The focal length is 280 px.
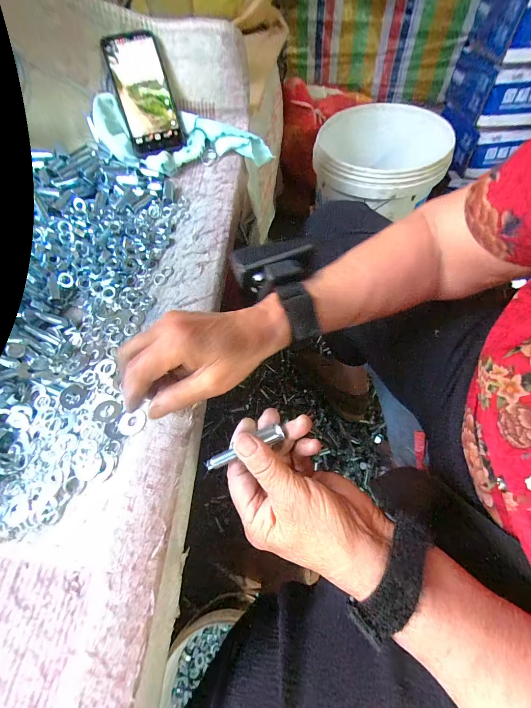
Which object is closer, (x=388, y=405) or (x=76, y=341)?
(x=76, y=341)

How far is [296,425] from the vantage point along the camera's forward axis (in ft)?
0.68

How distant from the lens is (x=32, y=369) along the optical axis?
269 millimetres

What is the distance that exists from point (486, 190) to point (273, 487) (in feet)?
0.85

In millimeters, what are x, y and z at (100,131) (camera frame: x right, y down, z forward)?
(-235, -317, 405)

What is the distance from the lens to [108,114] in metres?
0.41

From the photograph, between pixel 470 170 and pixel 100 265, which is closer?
pixel 100 265

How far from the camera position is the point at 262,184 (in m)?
0.64

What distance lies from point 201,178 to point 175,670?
2.481ft

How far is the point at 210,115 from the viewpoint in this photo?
0.44 metres

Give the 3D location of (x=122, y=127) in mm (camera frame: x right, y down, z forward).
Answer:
(-210, -333, 416)

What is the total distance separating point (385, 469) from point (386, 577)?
1.658 ft

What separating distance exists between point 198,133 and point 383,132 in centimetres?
56.8

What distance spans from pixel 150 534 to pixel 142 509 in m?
0.02

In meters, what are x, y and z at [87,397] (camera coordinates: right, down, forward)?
(-0.162, 0.040, 0.259)

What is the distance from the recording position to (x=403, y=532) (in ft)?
0.60

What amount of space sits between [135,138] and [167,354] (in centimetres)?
39.7

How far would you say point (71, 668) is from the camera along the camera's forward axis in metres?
0.17

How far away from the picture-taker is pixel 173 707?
0.43 m

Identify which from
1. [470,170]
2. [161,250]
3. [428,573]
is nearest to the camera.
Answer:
[428,573]

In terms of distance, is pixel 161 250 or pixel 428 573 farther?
pixel 161 250

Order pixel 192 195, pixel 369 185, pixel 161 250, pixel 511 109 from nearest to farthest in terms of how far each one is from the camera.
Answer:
pixel 161 250 < pixel 192 195 < pixel 369 185 < pixel 511 109

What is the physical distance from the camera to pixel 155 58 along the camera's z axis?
0.40m
